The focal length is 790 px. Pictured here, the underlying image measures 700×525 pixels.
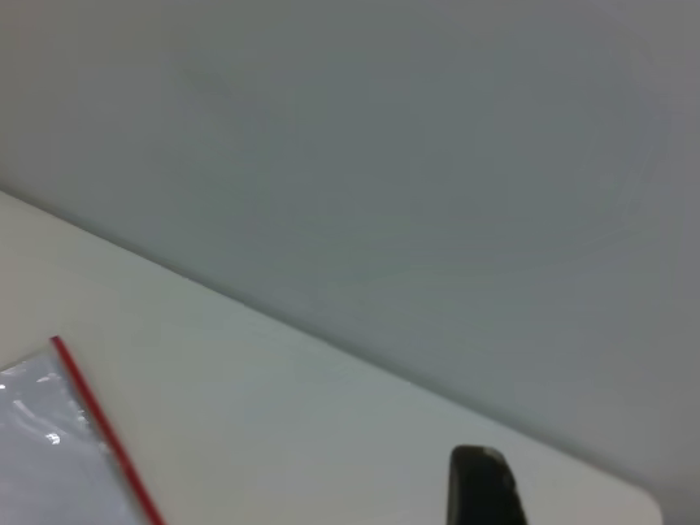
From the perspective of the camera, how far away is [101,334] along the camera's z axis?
808 millimetres

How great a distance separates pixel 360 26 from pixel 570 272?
26.0cm

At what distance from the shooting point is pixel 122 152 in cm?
77.6

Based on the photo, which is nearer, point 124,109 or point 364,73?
point 364,73

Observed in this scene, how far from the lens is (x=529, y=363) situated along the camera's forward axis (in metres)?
0.758

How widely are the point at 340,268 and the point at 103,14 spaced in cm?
30.8

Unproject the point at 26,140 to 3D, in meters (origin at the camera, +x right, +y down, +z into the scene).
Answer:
(-0.340, -0.128, 0.829)

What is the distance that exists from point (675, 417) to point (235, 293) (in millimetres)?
458

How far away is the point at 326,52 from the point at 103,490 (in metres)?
0.428

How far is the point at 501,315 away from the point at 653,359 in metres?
0.131

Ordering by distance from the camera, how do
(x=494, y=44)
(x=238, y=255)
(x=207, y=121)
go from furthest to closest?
(x=238, y=255), (x=207, y=121), (x=494, y=44)

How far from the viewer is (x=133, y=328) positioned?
2.695 feet

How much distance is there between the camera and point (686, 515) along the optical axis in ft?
2.742

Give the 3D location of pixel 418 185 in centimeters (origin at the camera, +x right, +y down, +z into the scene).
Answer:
(5.6, -6.3, 64.9)

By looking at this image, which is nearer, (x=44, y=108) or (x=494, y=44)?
(x=494, y=44)

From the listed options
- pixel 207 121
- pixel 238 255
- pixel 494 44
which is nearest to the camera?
pixel 494 44

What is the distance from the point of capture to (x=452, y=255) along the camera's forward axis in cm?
69.3

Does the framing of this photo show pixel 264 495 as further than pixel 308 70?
Yes

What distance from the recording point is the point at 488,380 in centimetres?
80.2

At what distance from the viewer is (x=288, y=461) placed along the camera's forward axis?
2.505 ft

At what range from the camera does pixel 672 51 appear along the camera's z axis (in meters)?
0.489

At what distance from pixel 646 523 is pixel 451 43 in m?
0.544

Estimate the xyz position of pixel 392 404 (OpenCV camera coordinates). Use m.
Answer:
(0.045, 0.151, 0.837)
